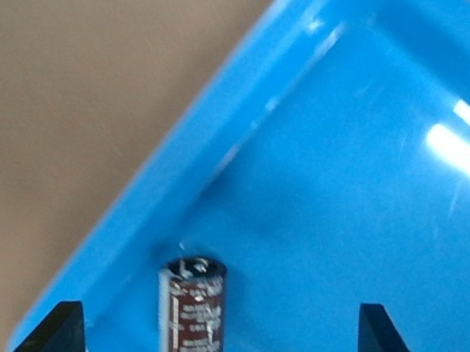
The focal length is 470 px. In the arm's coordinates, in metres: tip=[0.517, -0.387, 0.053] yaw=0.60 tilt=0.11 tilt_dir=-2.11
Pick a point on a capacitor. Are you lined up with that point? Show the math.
Capacitor: pixel (193, 318)
Where the gripper would land: (241, 268)
Gap right in the picture ≈ -0.018 m
Gap up in the picture ≈ -0.013 m
Picture right, in the arm's axes = (cos(yaw), sin(yaw)) = (cos(0.60), sin(0.60)) = (0.825, 0.565)
Picture up, in the arm's axes = (-sin(yaw), cos(yaw)) = (-0.565, 0.825)
Move = gap right * picture right + gap up * picture up = -0.018 * (0.825, 0.565) + (-0.013) * (-0.565, 0.825) = (-0.008, -0.021) m
Target = tip + move = (0.517, -0.387) + (-0.008, -0.021) = (0.509, -0.408) m
Length of the move = sqrt((-0.008)^2 + (-0.021)^2) = 0.022 m
Lined up (within 0.02 m)? 0.022 >= 0.02, so no
